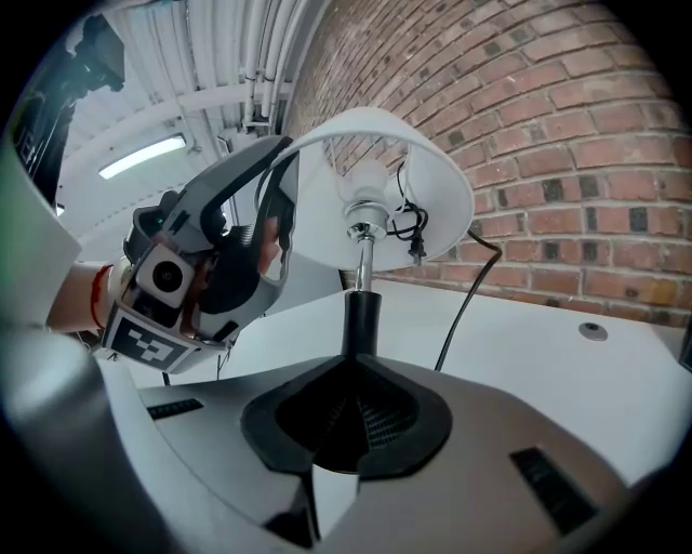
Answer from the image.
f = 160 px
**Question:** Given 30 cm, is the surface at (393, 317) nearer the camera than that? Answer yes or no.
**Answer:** No.

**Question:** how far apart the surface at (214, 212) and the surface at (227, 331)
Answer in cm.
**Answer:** Approximately 8 cm.

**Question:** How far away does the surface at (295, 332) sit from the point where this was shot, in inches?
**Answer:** Approximately 17 in.

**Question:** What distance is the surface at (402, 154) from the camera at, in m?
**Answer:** Approximately 0.45 m.

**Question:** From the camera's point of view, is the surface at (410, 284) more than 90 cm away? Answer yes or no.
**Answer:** No.

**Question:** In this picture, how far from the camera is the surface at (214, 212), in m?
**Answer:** Approximately 0.10 m.

